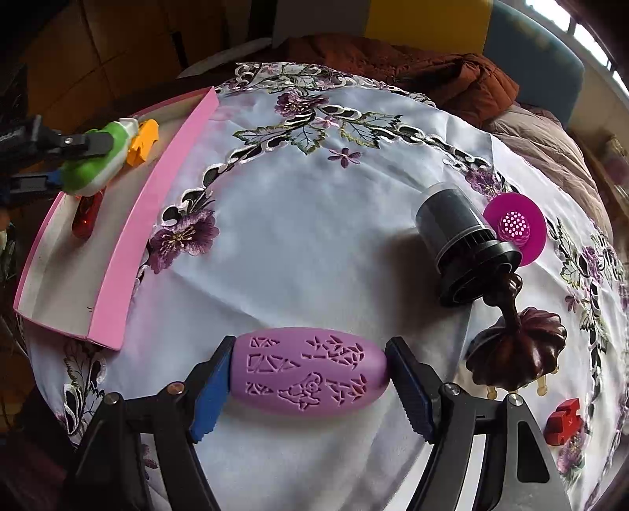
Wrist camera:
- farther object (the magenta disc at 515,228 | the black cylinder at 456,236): The magenta disc.
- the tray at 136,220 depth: 13cm.
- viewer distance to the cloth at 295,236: 15cm.
